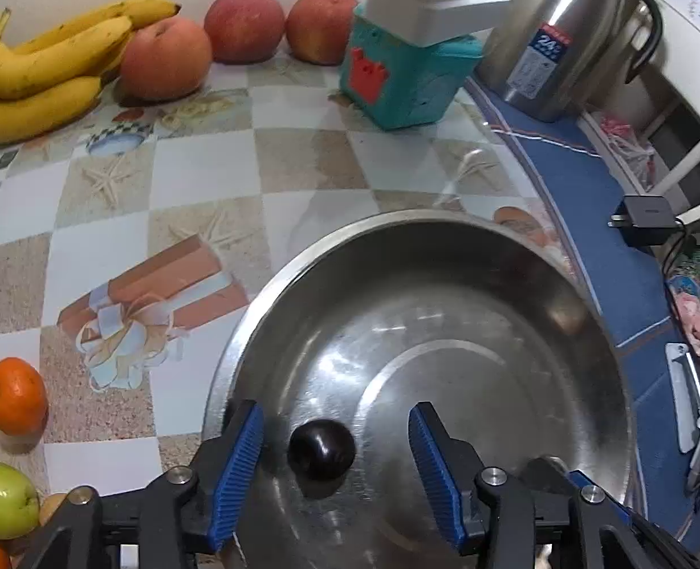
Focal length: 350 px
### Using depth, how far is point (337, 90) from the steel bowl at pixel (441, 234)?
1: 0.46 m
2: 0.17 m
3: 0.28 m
2

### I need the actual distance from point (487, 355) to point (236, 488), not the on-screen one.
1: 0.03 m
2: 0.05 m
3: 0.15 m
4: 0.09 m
3

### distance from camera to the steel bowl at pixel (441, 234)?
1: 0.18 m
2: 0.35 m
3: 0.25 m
1

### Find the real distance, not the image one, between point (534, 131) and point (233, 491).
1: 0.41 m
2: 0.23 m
1

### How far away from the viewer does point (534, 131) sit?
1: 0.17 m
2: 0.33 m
2

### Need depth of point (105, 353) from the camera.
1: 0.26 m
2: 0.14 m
2

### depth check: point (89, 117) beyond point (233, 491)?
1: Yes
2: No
1

